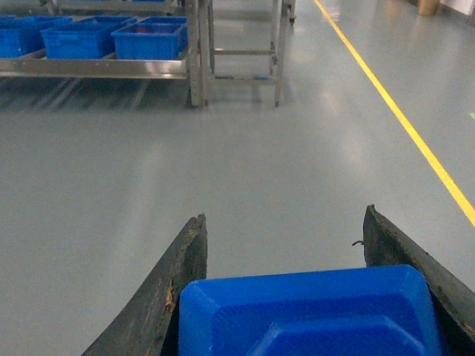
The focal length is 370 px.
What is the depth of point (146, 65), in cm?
207.7
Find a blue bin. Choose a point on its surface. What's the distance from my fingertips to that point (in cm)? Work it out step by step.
Where the fingertips would meet: at (282, 231), depth: about 10.0 cm
Blue bin: at (371, 312), depth: about 6.6 cm
Forward = object depth - fingertip depth = 6.6 - 10.0 = -3.4 cm
Right of the fingertips: about 1.3 cm
Down from the fingertips: about 0.7 cm
Straight-line distance = sqrt(forward^2 + right^2 + down^2) = sqrt((-3.4)^2 + 1.3^2 + 0.7^2) = 3.7 cm
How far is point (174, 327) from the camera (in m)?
0.06
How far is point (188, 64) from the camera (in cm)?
219.4
